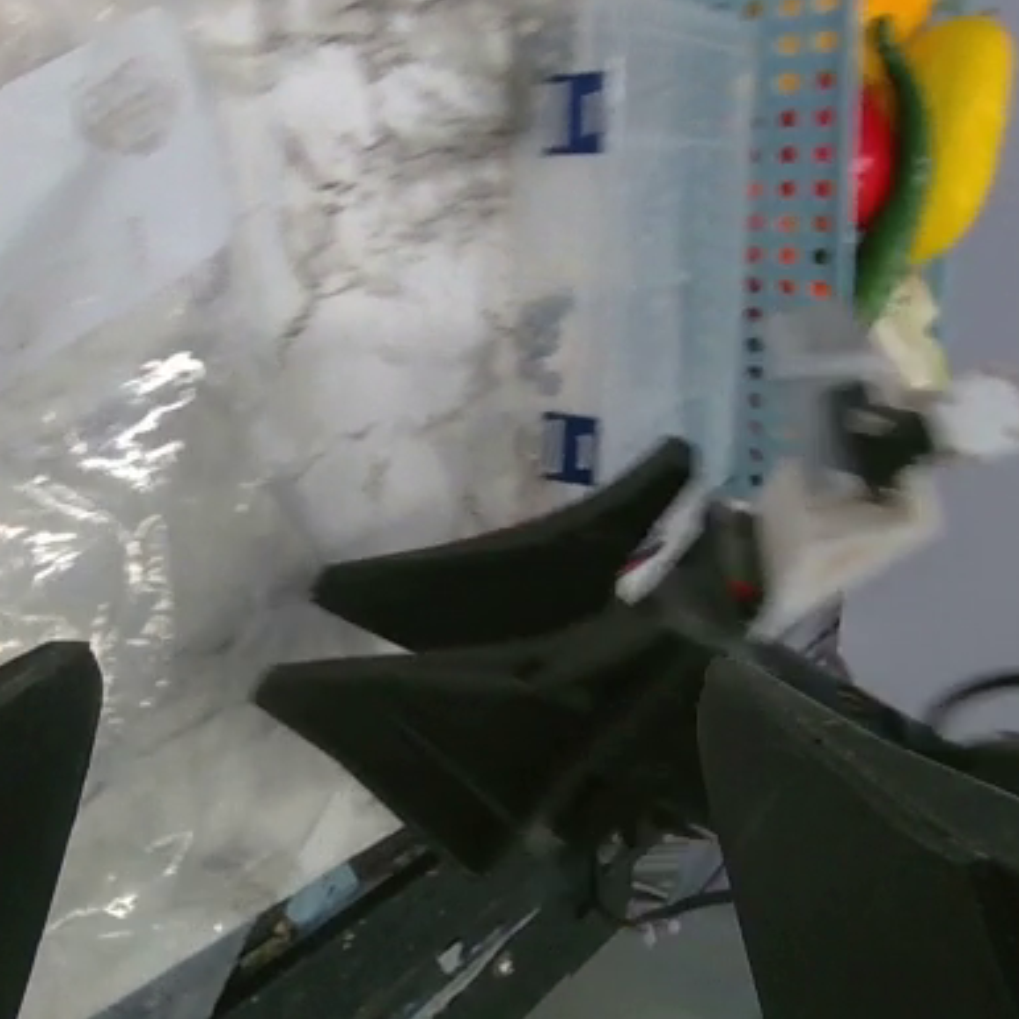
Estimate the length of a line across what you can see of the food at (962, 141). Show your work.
Physical size: about 10.2 cm
Edges: (961, 19), (964, 233)
Size in pixels = sqrt((964 - 961)^2 + (233 - 19)^2) = 214 px
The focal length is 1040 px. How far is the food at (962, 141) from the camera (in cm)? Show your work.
Distance = focal length * physical size / size in pixels = 1040 * 10.2 / 214 = 49.6 cm
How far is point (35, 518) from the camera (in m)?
0.251
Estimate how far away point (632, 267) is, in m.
0.381
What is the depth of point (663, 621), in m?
0.226
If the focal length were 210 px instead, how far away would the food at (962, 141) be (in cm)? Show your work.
Distance = focal length * physical size / size in pixels = 210 * 10.2 / 214 = 10.0 cm
